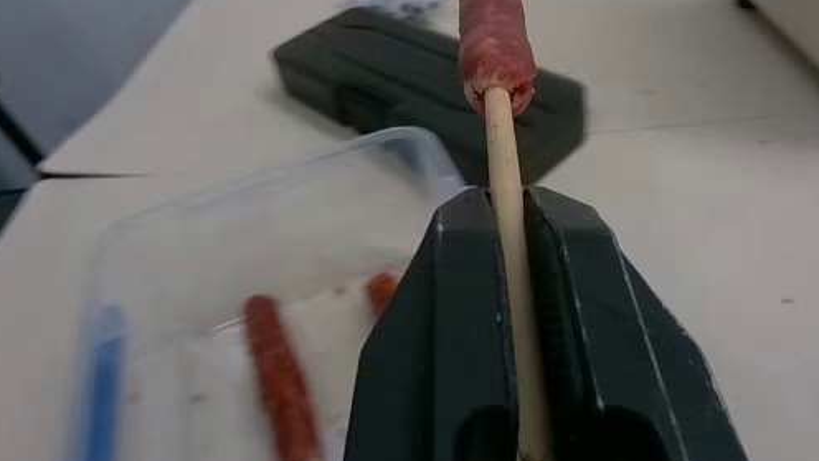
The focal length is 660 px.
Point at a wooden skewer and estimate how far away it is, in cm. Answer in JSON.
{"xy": [507, 167], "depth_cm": 9.9}
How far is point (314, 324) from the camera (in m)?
0.288
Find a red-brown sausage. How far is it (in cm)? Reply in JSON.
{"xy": [494, 14], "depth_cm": 13.9}
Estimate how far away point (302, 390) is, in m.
0.255
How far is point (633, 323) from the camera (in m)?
0.066
